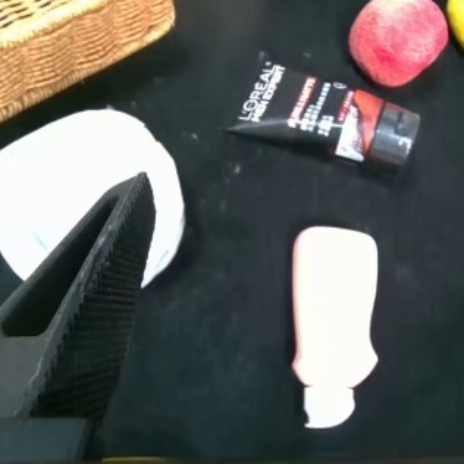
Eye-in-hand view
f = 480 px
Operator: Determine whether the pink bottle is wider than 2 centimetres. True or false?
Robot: True.
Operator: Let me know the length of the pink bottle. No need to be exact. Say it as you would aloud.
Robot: Eleven centimetres.
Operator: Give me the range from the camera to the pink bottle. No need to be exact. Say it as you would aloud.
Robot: Twenty-eight centimetres.
